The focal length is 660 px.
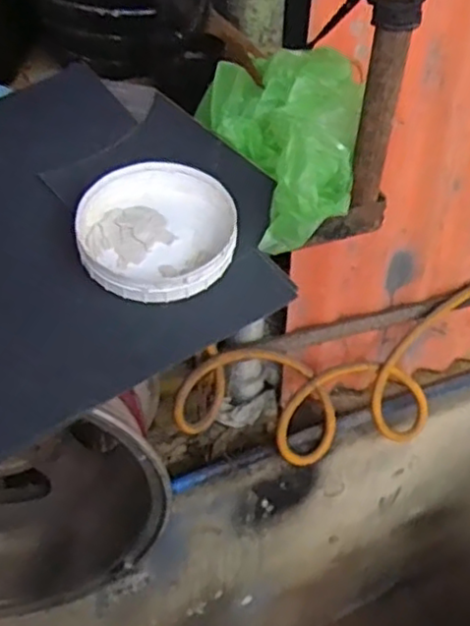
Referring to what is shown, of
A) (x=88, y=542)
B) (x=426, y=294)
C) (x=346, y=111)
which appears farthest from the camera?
(x=426, y=294)

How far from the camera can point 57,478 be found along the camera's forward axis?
0.834 meters

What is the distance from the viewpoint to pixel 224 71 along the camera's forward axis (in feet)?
1.541

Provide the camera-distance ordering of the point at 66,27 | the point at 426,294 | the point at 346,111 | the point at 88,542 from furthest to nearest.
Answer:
1. the point at 426,294
2. the point at 88,542
3. the point at 66,27
4. the point at 346,111

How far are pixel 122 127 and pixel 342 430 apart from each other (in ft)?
2.317

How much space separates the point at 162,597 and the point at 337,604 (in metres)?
0.519

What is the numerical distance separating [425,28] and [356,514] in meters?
0.828

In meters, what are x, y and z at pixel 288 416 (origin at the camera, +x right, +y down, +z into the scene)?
(0.076, 0.147, 0.969)

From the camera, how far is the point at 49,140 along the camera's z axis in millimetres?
460

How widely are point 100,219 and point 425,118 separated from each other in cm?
56.9

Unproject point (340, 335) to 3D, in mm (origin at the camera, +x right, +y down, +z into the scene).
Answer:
(155, 31, 988)

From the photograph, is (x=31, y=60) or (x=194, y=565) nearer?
(x=31, y=60)

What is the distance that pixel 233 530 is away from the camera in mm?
1083

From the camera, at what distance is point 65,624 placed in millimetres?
1086

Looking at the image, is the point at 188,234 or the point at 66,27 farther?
the point at 66,27

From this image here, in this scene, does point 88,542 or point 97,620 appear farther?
point 97,620

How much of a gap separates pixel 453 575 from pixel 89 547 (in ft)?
3.418

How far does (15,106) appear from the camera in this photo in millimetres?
482

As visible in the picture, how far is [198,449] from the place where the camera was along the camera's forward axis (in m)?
0.999

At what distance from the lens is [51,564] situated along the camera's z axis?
782 millimetres

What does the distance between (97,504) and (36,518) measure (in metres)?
0.092

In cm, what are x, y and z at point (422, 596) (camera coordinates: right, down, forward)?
(41.3, 62.5, 153.1)

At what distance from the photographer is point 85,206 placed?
1.328ft
